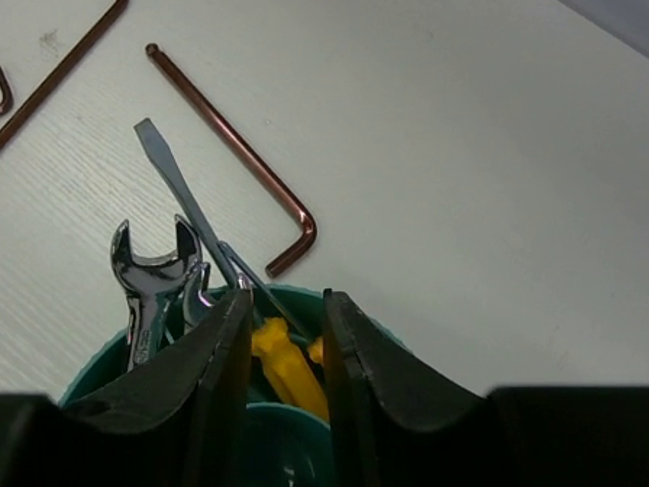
Prompt: quick check: the surface at (x=155, y=221) or the surface at (x=464, y=132) closer to cam?
Response: The surface at (x=155, y=221)

Prompt: Okay, the surface at (x=34, y=297) versus the surface at (x=565, y=306): which one's closer to the camera?
Response: The surface at (x=34, y=297)

Prompt: Could you tell me how far apart the surface at (x=34, y=297) and the surface at (x=565, y=306) really are in m?
Response: 0.288 meters

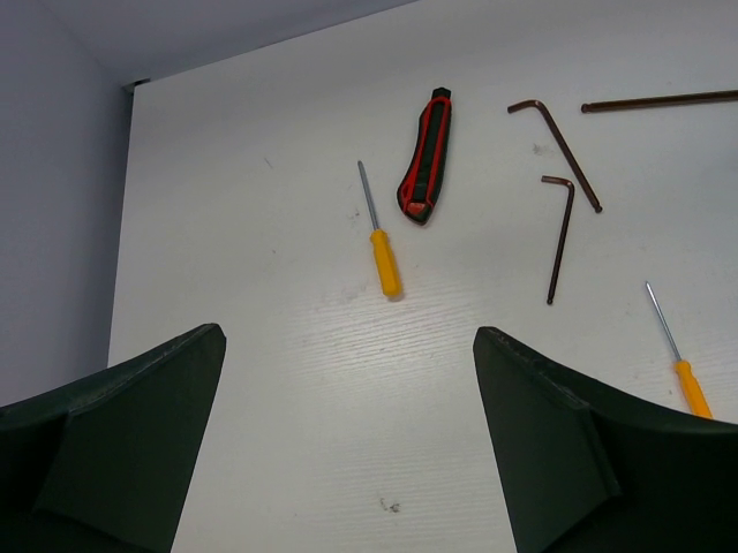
Prompt: quick check: the surface at (x=481, y=491) or the surface at (x=223, y=285) closer to cam?
Response: The surface at (x=481, y=491)

Prompt: Okay, the surface at (x=119, y=74) versus the surface at (x=577, y=66): which one's closer to the camera?
Response: The surface at (x=577, y=66)

Prompt: Could you tell me how far apart the surface at (x=361, y=463) and the surface at (x=375, y=387) really are in m?
Response: 0.064 meters

